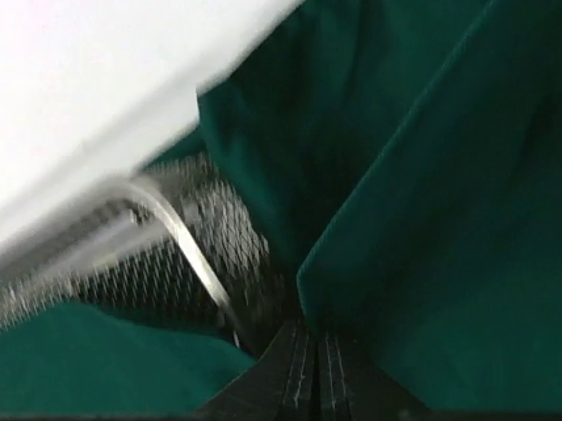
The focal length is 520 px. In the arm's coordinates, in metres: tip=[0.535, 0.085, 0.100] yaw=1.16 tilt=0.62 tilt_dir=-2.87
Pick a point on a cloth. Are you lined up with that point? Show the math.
Cloth: at (481, 143)
Spot straight below the gripper: (381, 246)
Gap right in the picture ≈ 0.035 m
Gap up in the picture ≈ 0.046 m
Picture right, in the arm's axes = (cos(yaw), sin(yaw)) = (cos(1.16), sin(1.16)) = (0.399, 0.917)
Picture up, in the arm's axes = (-sin(yaw), cos(yaw)) = (-0.917, 0.399)
Move = gap right × picture right + gap up × picture up = 0.035 × (0.399, 0.917) + 0.046 × (-0.917, 0.399) = (-0.028, 0.050) m
Target = tip + move = (0.535, 0.085) + (-0.028, 0.050) = (0.507, 0.135) m
Distance to move = √((-0.028)² + 0.050²) = 0.057 m
Lined up (within 0.02 m)? 0.057 ≥ 0.02, so no
